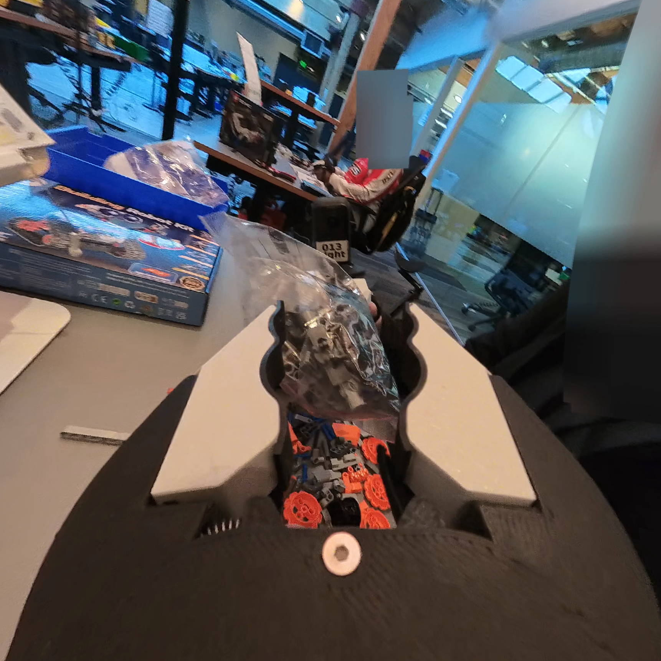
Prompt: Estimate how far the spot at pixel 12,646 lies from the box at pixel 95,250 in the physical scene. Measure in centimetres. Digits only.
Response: 48.1

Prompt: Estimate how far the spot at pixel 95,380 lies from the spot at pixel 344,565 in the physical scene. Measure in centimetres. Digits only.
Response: 38.6

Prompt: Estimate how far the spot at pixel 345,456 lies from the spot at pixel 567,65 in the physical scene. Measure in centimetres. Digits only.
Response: 466.7

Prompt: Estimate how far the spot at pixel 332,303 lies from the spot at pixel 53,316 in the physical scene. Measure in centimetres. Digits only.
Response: 38.1

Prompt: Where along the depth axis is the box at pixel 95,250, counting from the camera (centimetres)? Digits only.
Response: 42.2

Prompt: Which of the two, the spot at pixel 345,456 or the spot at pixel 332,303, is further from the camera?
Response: spot at pixel 345,456

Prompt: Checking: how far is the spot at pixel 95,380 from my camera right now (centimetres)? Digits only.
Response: 34.2

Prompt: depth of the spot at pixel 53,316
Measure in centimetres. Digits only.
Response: 38.4

